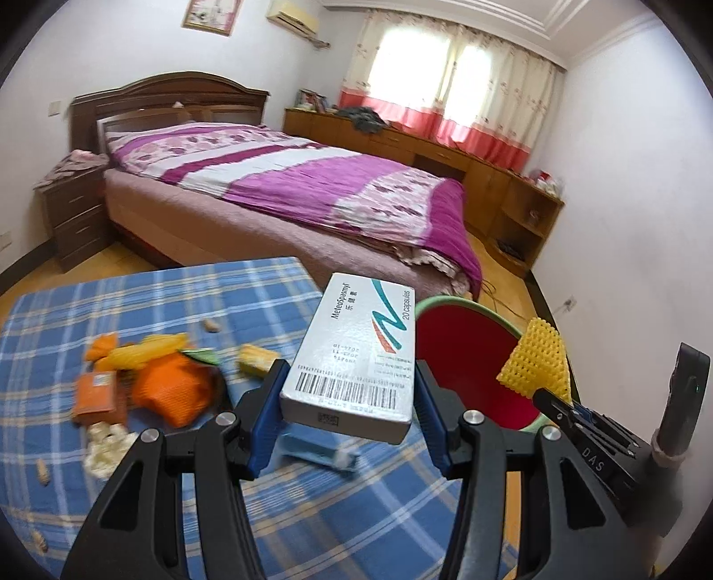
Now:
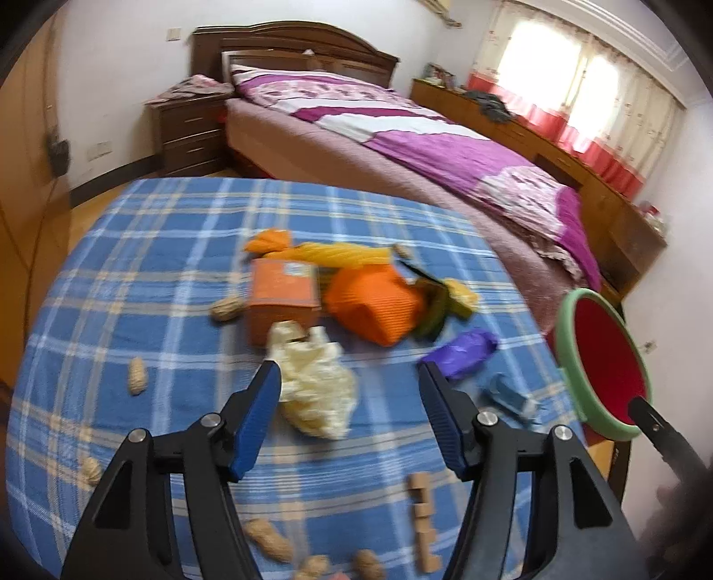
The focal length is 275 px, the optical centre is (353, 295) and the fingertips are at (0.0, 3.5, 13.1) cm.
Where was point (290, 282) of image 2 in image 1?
[97, 392]
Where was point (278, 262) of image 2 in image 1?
[92, 374]
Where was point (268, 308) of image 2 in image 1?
[86, 415]
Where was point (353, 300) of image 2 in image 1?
[145, 395]
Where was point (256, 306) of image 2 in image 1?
[79, 415]
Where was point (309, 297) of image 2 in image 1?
[108, 402]
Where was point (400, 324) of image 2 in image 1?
[186, 406]
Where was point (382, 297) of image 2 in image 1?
[166, 388]
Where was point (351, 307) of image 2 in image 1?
[146, 400]
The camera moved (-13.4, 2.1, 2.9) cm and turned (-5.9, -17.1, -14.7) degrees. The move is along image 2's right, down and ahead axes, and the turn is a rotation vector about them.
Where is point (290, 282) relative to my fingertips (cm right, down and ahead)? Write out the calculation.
In image 1: (97, 392)
Lens distortion: too large to triangulate
Estimated depth ≈ 17.5 cm
Right of the camera = (x - centre x) · depth / focal length = (290 - 353) · 17.5 / 275 = -4.0 cm
Down from the camera = (y - centre y) · depth / focal length = (282 - 295) · 17.5 / 275 = -0.8 cm
From the fingertips = (right, down, depth) - fingertips = (-4.0, -0.8, 17.5) - (0.0, 3.5, 13.1) = (-4.0, -4.3, 4.4) cm
Between the fingers? no
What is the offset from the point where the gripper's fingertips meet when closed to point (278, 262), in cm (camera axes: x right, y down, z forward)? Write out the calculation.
In image 1: (92, 374)
Lens distortion: too large to triangulate
Estimated depth ≈ 18.6 cm
Right of the camera = (x - centre x) · depth / focal length = (278 - 353) · 18.6 / 275 = -5.1 cm
Down from the camera = (y - centre y) · depth / focal length = (262 - 295) · 18.6 / 275 = -2.2 cm
From the fingertips = (right, down, depth) - fingertips = (-5.1, -2.2, 18.6) - (0.0, 3.5, 13.1) = (-5.1, -5.7, 5.5) cm
Between the fingers? no
